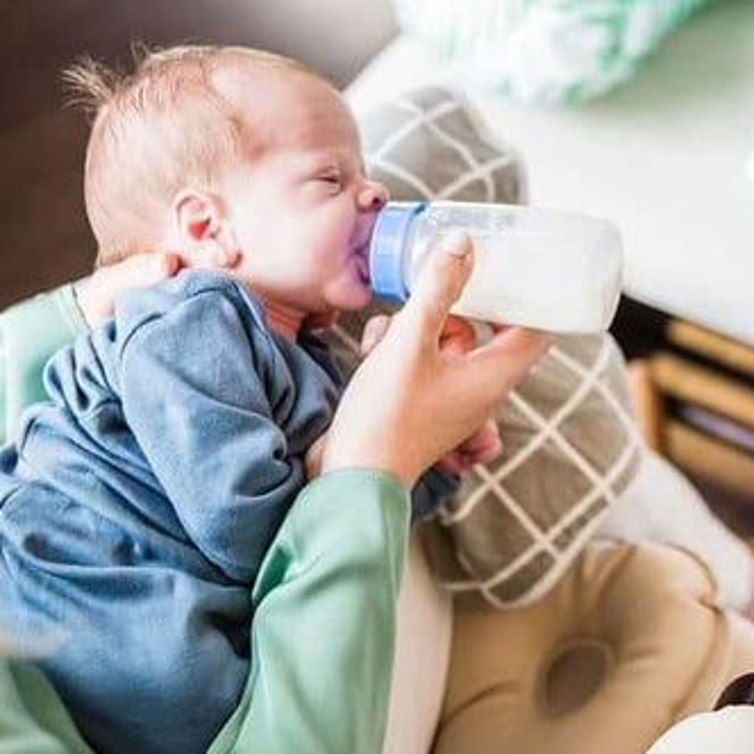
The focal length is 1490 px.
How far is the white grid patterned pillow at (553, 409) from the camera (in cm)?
114.5
